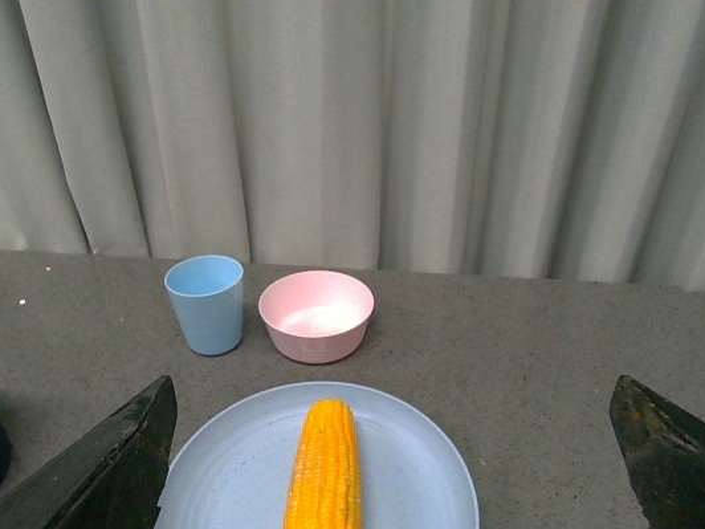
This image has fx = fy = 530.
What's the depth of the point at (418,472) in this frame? 41.0 cm
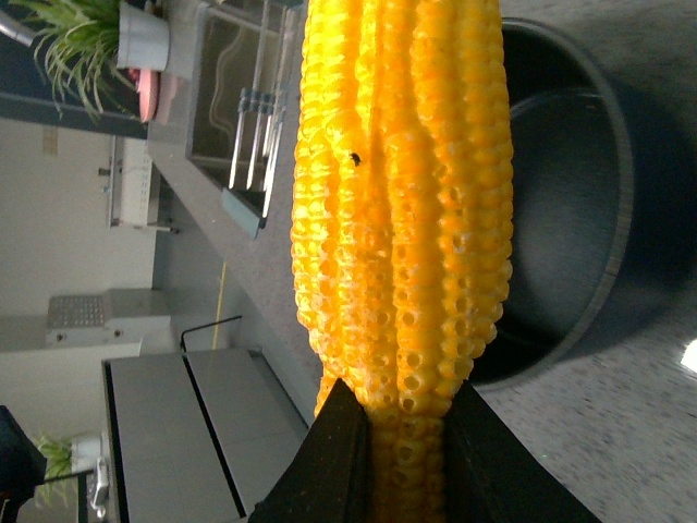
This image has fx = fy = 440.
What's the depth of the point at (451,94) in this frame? 7.8 cm
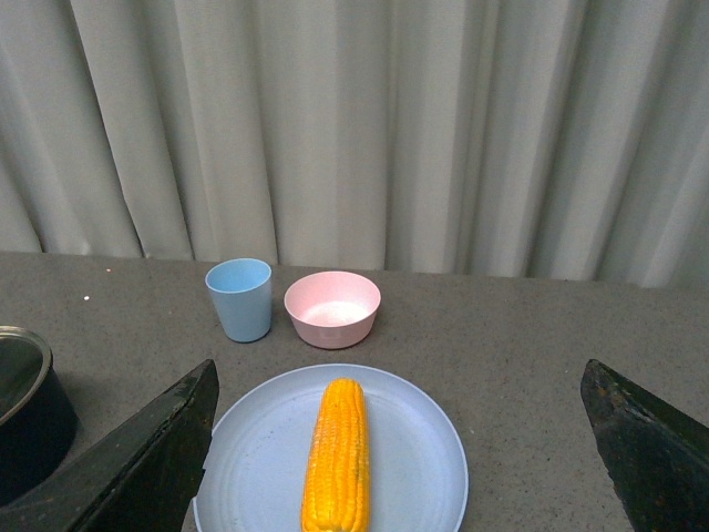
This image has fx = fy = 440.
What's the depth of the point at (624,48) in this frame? 51.8 cm
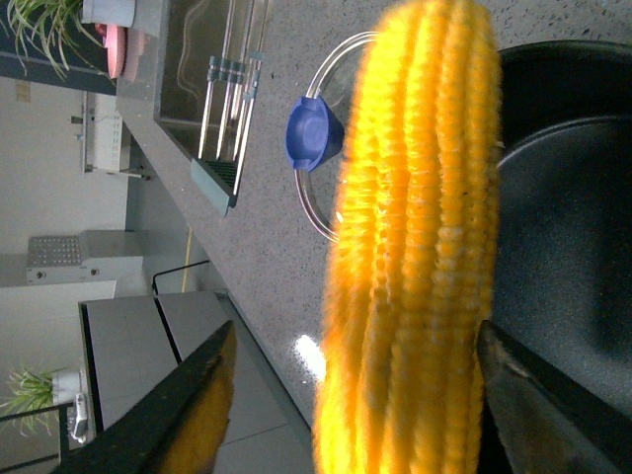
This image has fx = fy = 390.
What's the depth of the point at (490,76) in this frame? 11.5 cm
